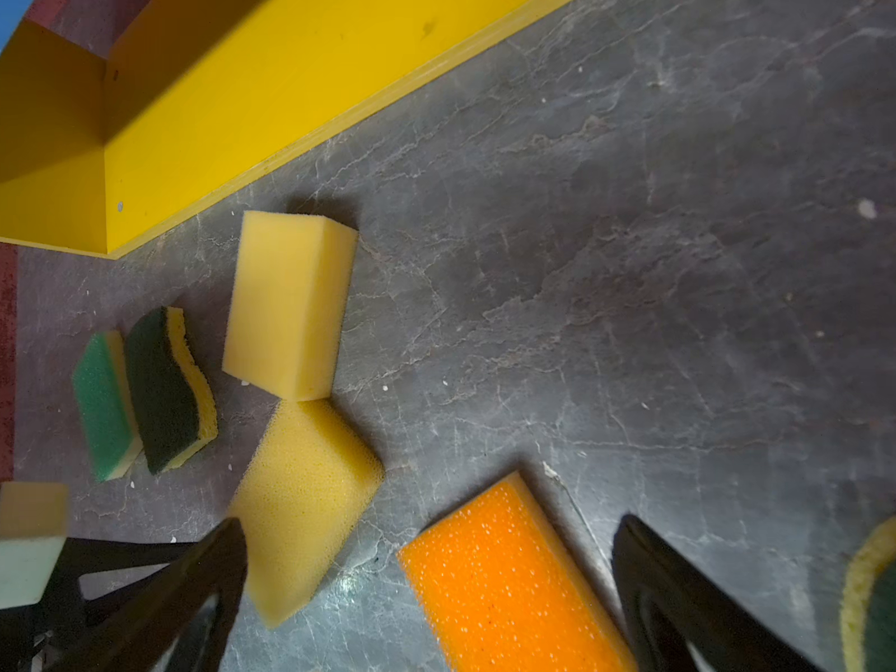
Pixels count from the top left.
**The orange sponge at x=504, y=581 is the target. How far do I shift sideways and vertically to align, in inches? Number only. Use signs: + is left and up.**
(-1.3, -2.8)

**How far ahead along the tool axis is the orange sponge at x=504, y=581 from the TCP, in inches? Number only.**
1.4

